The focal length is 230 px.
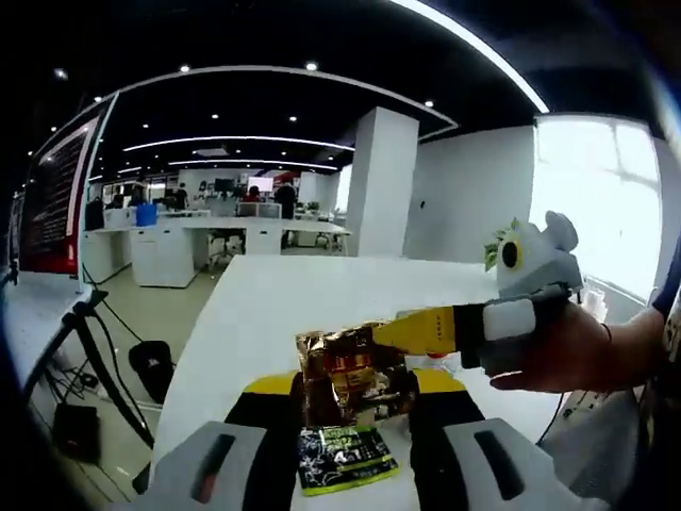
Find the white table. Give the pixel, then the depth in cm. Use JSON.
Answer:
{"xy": [286, 298], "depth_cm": 64.7}

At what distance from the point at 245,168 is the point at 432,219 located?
4.715 metres

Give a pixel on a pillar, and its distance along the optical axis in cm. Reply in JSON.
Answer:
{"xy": [377, 182], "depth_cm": 276.6}

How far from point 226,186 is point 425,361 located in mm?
5316

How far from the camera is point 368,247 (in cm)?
299.1

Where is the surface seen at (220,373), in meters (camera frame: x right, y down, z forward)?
(-0.226, 0.180, 0.312)

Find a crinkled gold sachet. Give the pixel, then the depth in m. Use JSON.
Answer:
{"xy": [341, 358], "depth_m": 0.126}

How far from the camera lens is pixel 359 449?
21.9 cm

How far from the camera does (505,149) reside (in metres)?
2.035

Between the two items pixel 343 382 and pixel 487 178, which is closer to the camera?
pixel 343 382

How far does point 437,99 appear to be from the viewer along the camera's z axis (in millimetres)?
2200

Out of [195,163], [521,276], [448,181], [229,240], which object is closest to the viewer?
[521,276]

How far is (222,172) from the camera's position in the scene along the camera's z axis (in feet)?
15.637

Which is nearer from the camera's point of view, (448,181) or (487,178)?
(487,178)

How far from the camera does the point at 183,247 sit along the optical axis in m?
2.023

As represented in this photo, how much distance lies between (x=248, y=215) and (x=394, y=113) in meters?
2.777

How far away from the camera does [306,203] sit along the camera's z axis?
5164 millimetres

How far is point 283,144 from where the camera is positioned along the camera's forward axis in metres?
4.943

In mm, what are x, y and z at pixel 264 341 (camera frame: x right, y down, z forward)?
(-182, 152, 431)

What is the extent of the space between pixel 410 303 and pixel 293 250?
3.877m
